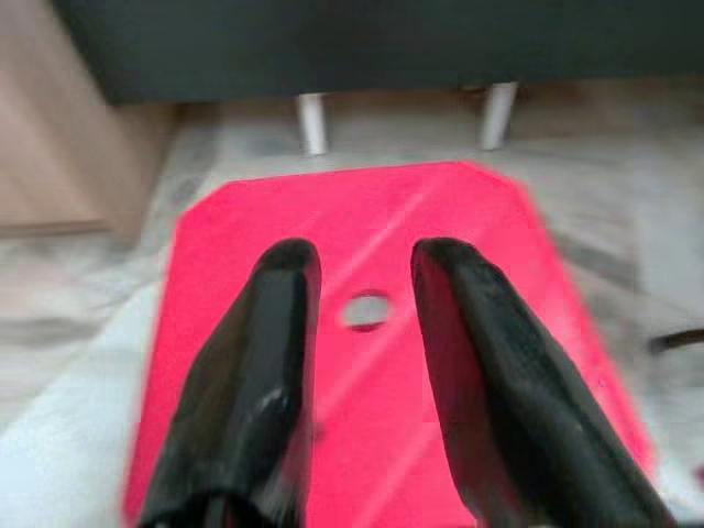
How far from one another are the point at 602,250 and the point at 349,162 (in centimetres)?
53.3

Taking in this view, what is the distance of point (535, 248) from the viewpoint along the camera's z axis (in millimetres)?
289

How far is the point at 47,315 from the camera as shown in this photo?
31.12 inches

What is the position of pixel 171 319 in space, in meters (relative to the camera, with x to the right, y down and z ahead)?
(-0.110, 0.037, 0.272)

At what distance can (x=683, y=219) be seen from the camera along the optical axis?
851 mm

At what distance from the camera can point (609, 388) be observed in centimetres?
23.0

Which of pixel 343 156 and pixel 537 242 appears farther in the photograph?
pixel 343 156

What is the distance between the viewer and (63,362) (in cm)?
73.4

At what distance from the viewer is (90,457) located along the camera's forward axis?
0.64 m

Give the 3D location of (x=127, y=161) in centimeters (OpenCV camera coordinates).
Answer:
(-42.8, -18.9, 85.3)

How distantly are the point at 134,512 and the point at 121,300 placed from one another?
26.24 inches

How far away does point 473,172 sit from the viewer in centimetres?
34.1

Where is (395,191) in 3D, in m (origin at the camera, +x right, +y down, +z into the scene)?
(0.034, -0.050, 0.328)

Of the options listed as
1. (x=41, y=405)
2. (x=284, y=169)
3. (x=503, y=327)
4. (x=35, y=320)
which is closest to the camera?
(x=503, y=327)

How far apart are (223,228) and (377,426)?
176 millimetres

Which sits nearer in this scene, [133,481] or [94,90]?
[133,481]

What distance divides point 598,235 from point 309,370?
909 millimetres

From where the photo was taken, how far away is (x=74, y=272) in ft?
2.76

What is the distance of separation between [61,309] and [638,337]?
1.00 metres

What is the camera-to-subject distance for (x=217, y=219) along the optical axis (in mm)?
323

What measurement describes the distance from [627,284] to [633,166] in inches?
11.88

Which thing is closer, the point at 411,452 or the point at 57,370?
the point at 411,452

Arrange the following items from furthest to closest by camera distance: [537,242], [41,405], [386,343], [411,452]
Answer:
[41,405] → [537,242] → [386,343] → [411,452]
